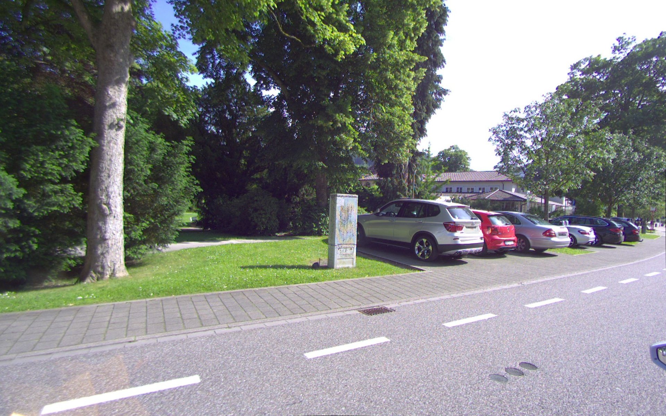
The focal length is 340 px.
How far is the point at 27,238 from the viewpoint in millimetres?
6450

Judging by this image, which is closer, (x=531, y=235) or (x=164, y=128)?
(x=531, y=235)

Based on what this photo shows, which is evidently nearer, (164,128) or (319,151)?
(319,151)

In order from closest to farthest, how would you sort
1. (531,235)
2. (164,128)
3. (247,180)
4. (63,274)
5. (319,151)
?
(63,274), (531,235), (319,151), (164,128), (247,180)

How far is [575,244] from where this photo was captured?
1612cm

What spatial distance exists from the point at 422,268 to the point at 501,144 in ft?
37.4

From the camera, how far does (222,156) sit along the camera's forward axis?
25.0 meters

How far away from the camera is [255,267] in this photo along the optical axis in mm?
7280

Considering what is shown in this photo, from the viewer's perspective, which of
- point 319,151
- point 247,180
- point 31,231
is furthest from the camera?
point 247,180

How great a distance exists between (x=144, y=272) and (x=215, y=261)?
1455 mm

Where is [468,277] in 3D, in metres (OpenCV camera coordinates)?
(2.90, 1.41, 7.45)

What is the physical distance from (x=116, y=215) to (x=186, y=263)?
2.02 meters

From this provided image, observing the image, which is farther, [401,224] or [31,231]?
[401,224]

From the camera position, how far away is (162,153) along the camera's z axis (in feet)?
26.7

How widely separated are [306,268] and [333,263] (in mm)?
666

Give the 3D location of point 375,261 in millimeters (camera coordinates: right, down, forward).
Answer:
(987, 1214, 8475)

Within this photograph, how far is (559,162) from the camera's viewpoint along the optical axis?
45.5 ft

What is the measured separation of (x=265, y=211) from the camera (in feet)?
60.1

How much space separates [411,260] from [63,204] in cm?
769

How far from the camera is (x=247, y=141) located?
28.4m

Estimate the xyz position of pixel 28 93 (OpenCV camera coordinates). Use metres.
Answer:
(-5.15, -1.89, 5.72)

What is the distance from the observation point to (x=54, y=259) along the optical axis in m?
7.13

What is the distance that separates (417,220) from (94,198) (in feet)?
24.8
